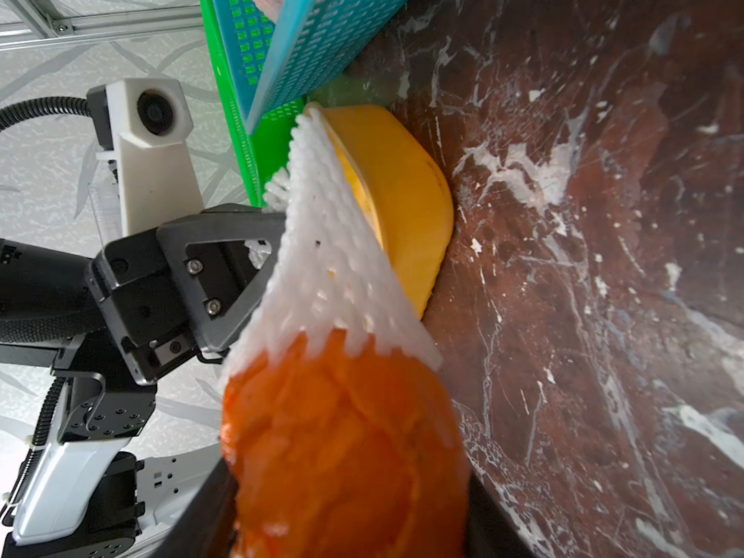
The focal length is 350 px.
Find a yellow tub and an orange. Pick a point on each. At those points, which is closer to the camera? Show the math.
Yellow tub: at (394, 176), depth ≈ 22.2 cm
Orange: at (341, 439), depth ≈ 6.5 cm
Comparison: 6.5 < 22.2
Closer: orange
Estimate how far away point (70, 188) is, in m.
0.72
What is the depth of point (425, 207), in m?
0.23
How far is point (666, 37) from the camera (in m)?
0.12
